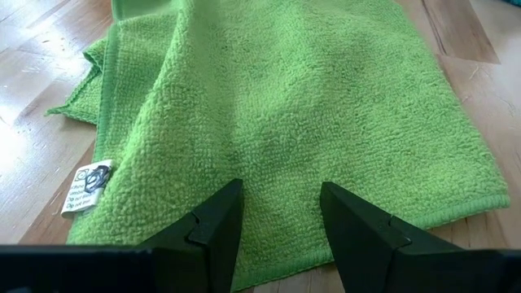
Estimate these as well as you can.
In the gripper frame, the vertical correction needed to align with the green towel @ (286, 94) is 0.04 m up.
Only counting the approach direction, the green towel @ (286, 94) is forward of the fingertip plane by 0.04 m.
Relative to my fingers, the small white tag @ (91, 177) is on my left.
